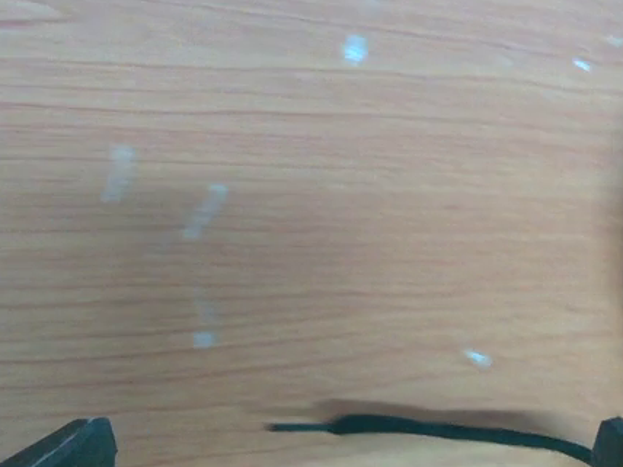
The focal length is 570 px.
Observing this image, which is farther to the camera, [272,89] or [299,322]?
[272,89]

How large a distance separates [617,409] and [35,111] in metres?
0.222

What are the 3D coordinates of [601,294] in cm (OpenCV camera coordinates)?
(10.9, 2.3, 20.6)

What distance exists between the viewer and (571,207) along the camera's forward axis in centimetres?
21.5

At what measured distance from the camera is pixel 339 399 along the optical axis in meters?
0.178

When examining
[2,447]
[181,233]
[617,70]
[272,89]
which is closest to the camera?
[2,447]

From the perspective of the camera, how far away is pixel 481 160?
0.214 m

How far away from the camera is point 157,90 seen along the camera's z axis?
19.8 centimetres

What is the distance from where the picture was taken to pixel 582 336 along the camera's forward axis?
19.9 centimetres

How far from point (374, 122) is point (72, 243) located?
0.110m

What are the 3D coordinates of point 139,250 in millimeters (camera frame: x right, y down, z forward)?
(-53, 6, 181)

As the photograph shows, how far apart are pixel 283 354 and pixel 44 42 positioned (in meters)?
0.130

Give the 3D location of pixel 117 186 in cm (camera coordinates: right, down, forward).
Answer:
(-6.2, -1.5, 18.6)

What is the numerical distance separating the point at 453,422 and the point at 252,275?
0.266 feet

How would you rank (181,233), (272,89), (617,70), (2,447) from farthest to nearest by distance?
(617,70), (272,89), (181,233), (2,447)

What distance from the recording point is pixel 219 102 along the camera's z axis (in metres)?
0.201

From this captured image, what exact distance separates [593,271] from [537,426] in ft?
0.208

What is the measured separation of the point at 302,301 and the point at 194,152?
0.202 ft

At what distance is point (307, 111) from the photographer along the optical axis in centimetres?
20.7

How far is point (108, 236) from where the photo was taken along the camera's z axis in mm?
181

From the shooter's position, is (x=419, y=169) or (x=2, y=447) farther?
(x=419, y=169)

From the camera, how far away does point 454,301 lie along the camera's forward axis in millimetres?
194
